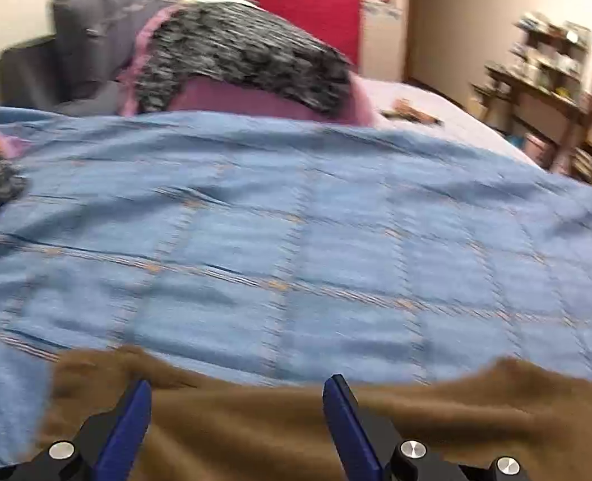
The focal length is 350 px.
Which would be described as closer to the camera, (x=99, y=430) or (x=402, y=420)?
(x=99, y=430)

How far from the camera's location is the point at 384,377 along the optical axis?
259 mm

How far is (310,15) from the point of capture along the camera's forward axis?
2828mm

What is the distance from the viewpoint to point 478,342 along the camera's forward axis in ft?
0.985

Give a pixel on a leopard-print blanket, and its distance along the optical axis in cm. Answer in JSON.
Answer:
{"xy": [242, 63], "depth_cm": 90.7}

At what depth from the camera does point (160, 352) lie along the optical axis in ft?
0.813

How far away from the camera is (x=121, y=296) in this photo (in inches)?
11.25

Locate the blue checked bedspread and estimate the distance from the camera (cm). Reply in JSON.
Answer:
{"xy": [270, 237], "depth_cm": 38.8}

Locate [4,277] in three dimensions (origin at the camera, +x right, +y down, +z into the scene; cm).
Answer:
(-30.9, 2.8, 27.2)

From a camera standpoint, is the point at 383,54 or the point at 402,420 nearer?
the point at 402,420

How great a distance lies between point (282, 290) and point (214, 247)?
3.58 inches

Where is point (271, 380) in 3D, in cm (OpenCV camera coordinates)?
(-1.6, 10.5, 24.4)

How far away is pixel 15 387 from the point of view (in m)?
0.183

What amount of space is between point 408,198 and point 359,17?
3.239 metres

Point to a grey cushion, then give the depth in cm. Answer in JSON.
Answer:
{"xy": [96, 35], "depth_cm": 91.7}

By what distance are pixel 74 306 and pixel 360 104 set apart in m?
0.954

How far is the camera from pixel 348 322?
30.1 centimetres

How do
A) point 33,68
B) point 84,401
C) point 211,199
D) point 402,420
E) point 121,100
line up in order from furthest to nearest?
point 121,100 → point 33,68 → point 211,199 → point 402,420 → point 84,401

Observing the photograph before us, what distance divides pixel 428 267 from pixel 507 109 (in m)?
3.639

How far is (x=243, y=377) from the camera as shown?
24.3cm
